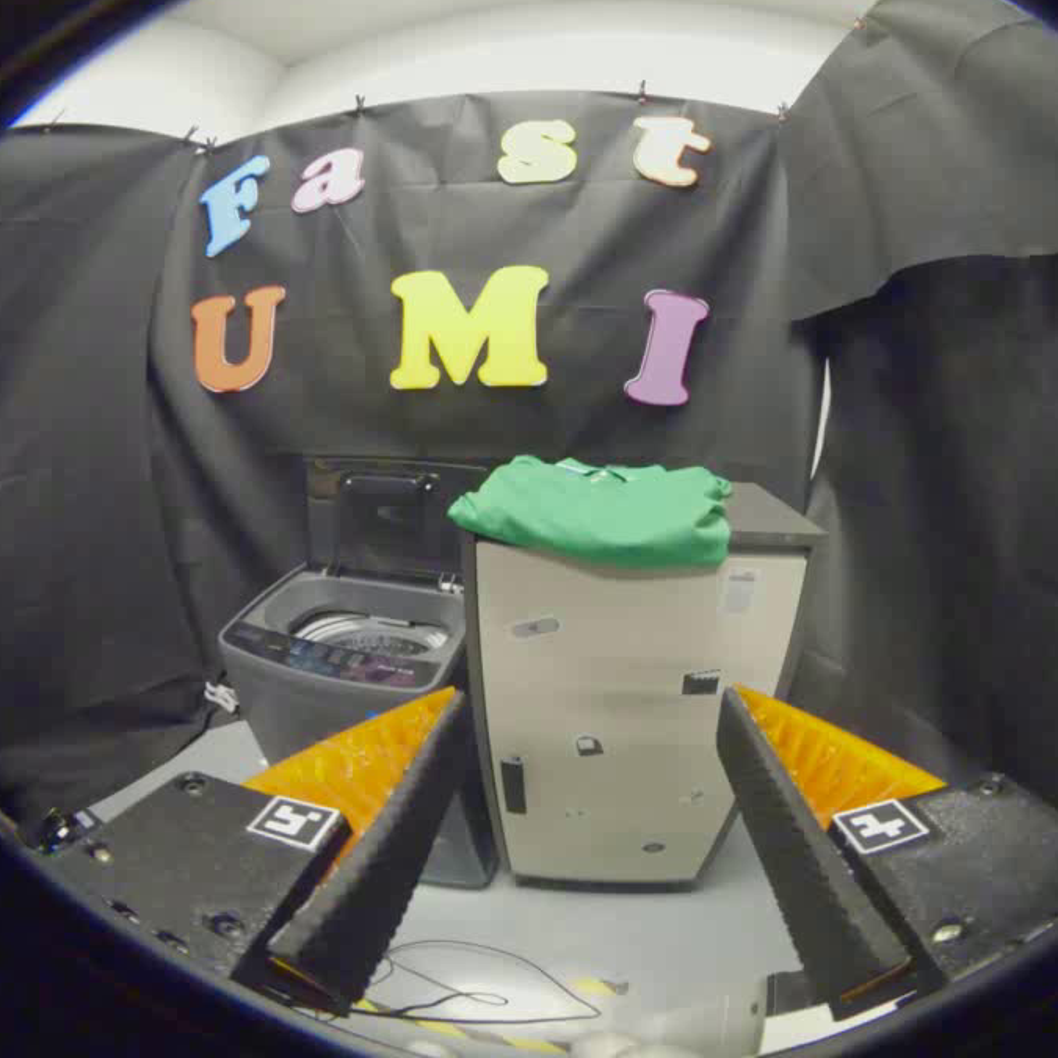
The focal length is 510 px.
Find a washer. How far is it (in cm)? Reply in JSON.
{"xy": [340, 665], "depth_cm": 55.0}
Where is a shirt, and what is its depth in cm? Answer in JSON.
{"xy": [597, 510], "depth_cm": 53.6}
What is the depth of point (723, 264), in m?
1.009
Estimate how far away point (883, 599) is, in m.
0.824
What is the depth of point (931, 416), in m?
0.675
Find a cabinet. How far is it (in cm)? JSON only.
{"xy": [624, 712], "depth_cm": 55.4}
